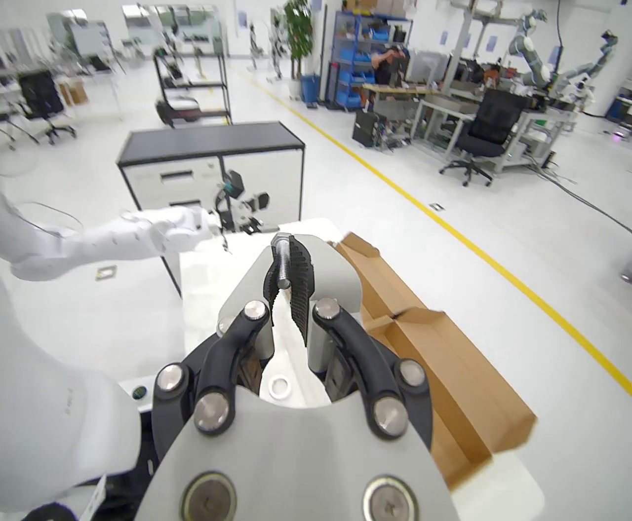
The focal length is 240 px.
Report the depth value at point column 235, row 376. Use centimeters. 6.9
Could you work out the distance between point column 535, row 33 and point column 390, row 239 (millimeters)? 3767
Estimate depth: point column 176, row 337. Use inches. 50.8
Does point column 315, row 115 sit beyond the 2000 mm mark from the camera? yep
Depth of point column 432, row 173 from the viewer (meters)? 3.177
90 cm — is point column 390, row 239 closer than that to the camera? nope
